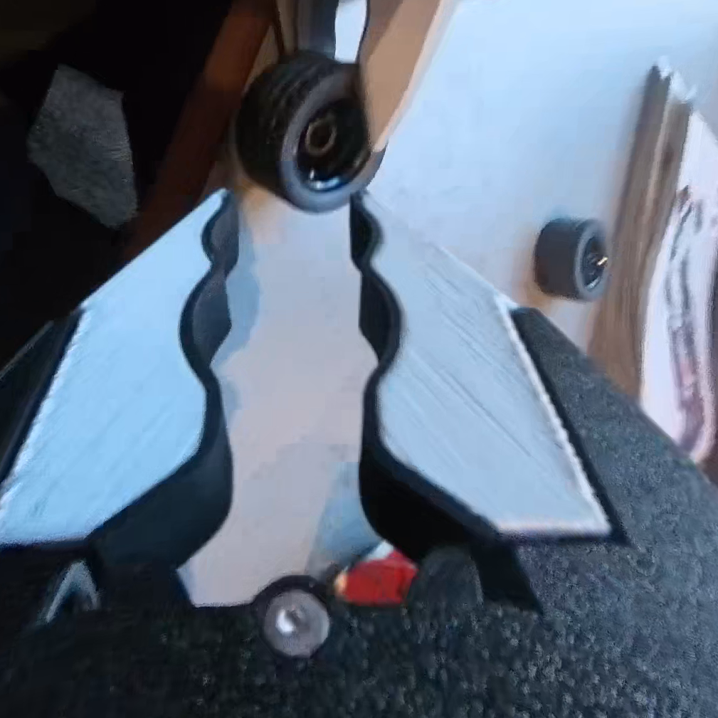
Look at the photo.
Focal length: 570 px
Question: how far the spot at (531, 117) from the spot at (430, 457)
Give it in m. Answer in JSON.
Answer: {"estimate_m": 0.253}

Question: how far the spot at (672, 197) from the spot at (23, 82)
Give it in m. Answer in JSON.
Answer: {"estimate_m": 0.374}

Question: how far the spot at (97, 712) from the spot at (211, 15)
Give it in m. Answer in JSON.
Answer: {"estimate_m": 0.327}

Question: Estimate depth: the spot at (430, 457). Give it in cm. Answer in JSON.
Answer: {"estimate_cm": 7.6}

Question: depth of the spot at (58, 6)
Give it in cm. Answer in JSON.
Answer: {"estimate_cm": 23.7}

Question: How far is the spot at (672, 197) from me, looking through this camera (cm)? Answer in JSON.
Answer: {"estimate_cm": 36.2}

